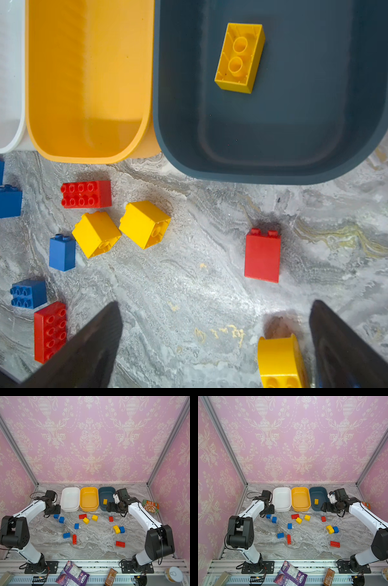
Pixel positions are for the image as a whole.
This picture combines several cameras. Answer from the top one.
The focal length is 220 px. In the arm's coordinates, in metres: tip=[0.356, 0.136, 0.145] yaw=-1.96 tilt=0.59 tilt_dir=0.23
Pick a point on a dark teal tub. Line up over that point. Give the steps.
Dark teal tub: pixel (288, 141)
Spot straight below the gripper: (255, 246)
Offset right in the picture ≈ 0.028 m
Offset up in the picture ≈ 0.092 m
Picture right, in the arm's axes = (cos(yaw), sin(yaw)) = (cos(-1.96), sin(-1.96)) = (-0.379, -0.925)
Picture up, in the arm's axes = (-sin(yaw), cos(yaw)) = (0.925, -0.379)
Move = offset right × picture right + offset up × picture up = 0.028 × (-0.379, -0.925) + 0.092 × (0.925, -0.379) = (0.074, -0.061) m
Goal = tip + move = (0.356, 0.136) + (0.074, -0.061) = (0.430, 0.075) m
Length of the move = √(0.074² + (-0.061)²) = 0.096 m
Lined up to begin with (within 0.02 m)? 0.096 ≥ 0.02, so no
